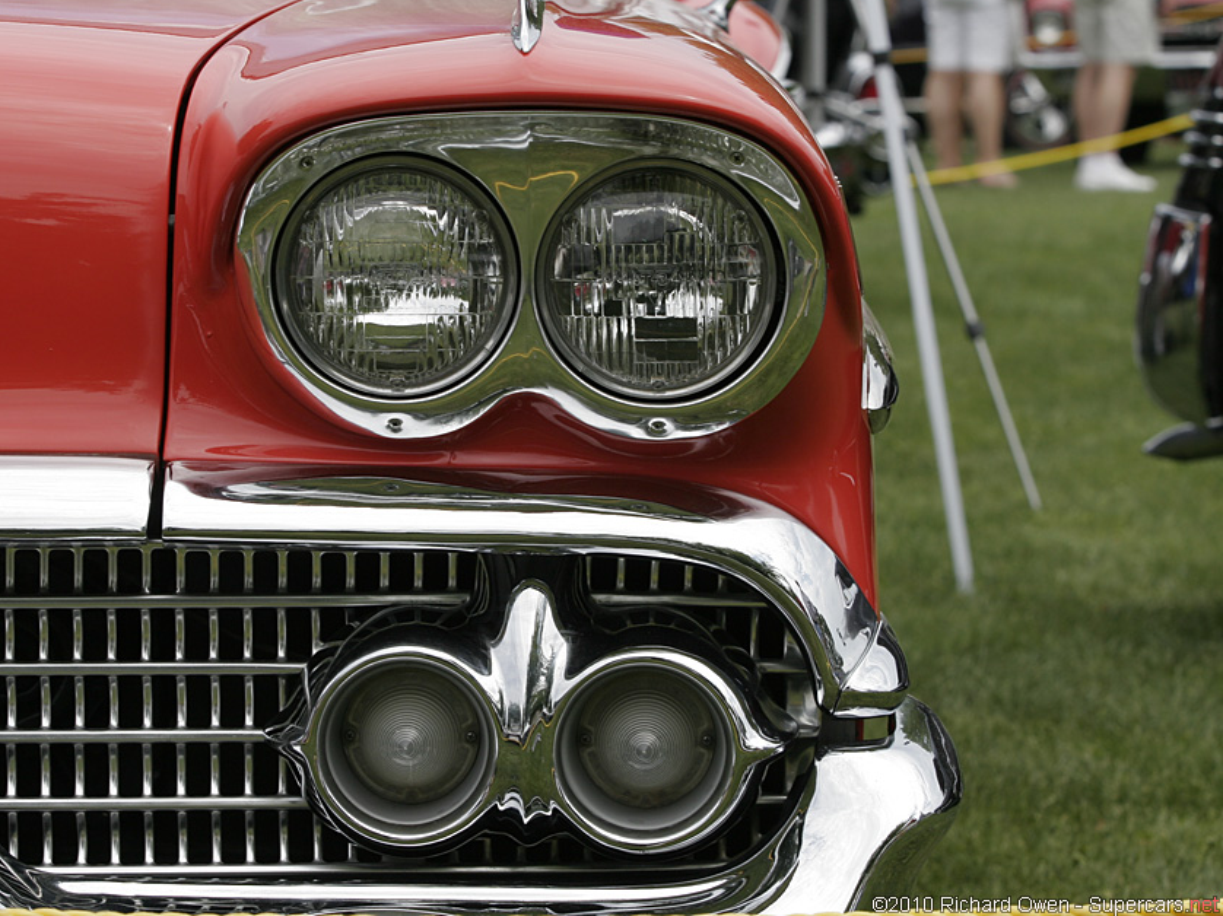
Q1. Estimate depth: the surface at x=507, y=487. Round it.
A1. Relative to the camera, the surface at x=507, y=487 sits at a depth of 153 centimetres.

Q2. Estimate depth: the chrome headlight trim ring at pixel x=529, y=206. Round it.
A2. Relative to the camera, the chrome headlight trim ring at pixel x=529, y=206 sits at a depth of 151 centimetres.

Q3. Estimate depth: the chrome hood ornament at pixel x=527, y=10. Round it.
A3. Relative to the camera, the chrome hood ornament at pixel x=527, y=10 sits at a depth of 154 centimetres.

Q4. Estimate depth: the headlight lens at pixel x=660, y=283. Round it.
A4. Relative to the camera, the headlight lens at pixel x=660, y=283 sits at a depth of 153 centimetres.

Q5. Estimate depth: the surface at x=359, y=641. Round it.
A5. Relative to the camera, the surface at x=359, y=641 sits at a depth of 153 centimetres.

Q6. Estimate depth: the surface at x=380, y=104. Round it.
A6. Relative to the camera, the surface at x=380, y=104 sits at a depth of 148 centimetres.

